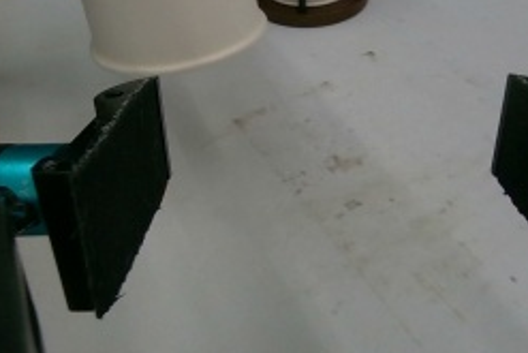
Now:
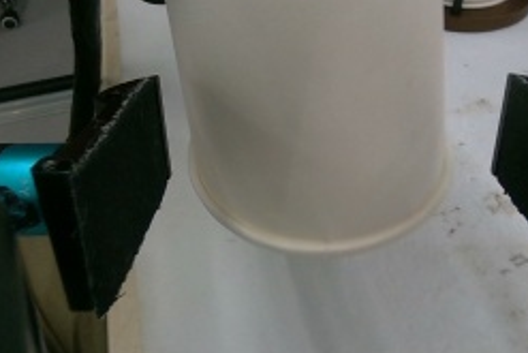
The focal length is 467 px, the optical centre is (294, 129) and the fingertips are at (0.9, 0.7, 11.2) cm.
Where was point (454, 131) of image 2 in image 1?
[301, 111]
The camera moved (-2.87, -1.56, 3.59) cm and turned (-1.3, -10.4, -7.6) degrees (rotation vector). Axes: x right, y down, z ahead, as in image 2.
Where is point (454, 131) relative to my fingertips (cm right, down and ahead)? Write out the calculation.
Same point in image 1: (301, 111)
Lens distortion: small
Corrected for the turn = (301, 111) rotated by (1.3, 10.4, 7.6) degrees = (390, 107)
Disparity in x = 390 − 454 = -64 px
Pixels from centre = 390 − 294 = 96 px
Depth = (focal length × move right − pixels from centre × move ahead) ÷ disparity = (467 × (-2.87) − 96 × 3.59) ÷ (-64) = (-1340.29 − 344.64) ÷ (-64) = -1684.93 ÷ (-64) = 26.3 cm
Right of the camera = (x − centre x) × depth ÷ focal length = (454 − 294) × 26.3 ÷ 467 = 9.0 cm
Down from the camera = (y − centre y) × depth ÷ focal length = (131 − 129) × 26.3 ÷ 467 = 0.1 cm
From the fingertips = (right, down, depth) − fingertips = (9.0, 0.1, 26.3) − (0.9, 0.7, 11.2) = (8.1, -0.6, 15.1) cm
Would closing now pinch that exact spot? no
